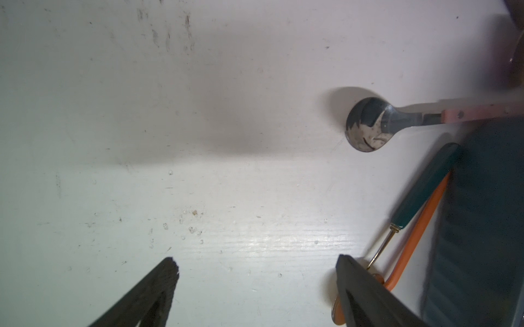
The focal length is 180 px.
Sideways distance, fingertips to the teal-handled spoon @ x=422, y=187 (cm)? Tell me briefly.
Probably 14.5 cm to the right.
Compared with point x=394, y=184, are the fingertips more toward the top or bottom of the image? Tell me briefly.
The fingertips are closer to the bottom edge than point x=394, y=184.
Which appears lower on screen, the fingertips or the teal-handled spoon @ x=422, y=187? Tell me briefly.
The fingertips are lower in the picture.
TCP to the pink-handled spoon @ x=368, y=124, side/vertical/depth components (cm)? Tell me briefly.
Move 7.7 cm to the right, 5.1 cm up and 6.4 cm forward.
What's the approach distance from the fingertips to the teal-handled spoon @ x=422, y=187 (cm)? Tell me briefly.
Still 7.4 cm.
